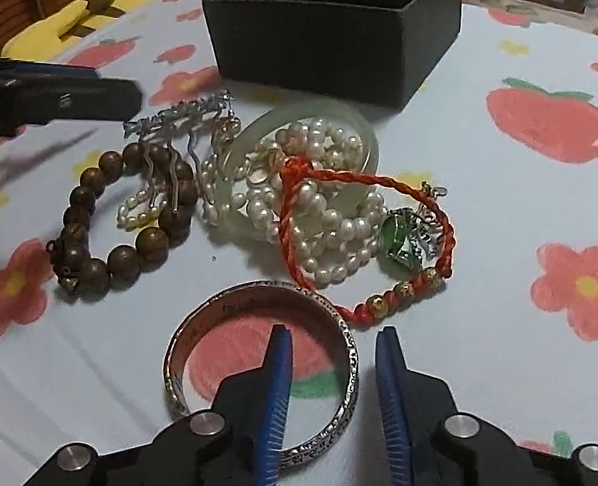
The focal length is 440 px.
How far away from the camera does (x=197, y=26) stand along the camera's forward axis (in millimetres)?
364

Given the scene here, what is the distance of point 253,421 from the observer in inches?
3.29

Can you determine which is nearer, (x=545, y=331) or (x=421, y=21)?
(x=545, y=331)

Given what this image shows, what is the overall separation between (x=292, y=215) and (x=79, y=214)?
0.348ft

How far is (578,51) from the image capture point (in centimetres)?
26.1

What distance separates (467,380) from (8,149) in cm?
32.3

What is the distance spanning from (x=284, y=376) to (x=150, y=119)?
18.0 centimetres

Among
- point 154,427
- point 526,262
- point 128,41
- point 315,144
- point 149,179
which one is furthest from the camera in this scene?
point 128,41

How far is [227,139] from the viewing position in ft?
0.683

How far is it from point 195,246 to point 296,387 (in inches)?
2.95

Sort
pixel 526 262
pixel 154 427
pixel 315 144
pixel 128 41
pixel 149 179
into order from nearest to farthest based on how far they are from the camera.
pixel 154 427
pixel 526 262
pixel 315 144
pixel 149 179
pixel 128 41

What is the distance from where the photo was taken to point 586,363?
0.386 ft

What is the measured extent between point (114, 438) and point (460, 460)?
10.8 centimetres

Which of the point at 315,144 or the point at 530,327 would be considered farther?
the point at 315,144

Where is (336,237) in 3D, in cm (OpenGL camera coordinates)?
(1.3, 0.2, -15.5)

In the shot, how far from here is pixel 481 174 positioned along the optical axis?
183mm

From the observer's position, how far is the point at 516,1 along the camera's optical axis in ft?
3.563

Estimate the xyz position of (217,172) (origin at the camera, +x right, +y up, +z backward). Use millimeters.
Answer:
(-37, 31, -195)

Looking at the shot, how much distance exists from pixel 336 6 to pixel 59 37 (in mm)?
661

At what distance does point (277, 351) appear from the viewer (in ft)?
0.362

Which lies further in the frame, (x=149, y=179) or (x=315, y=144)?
(x=149, y=179)

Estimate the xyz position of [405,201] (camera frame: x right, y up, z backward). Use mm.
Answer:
(44, 17, -177)

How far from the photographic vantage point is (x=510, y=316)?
0.135m
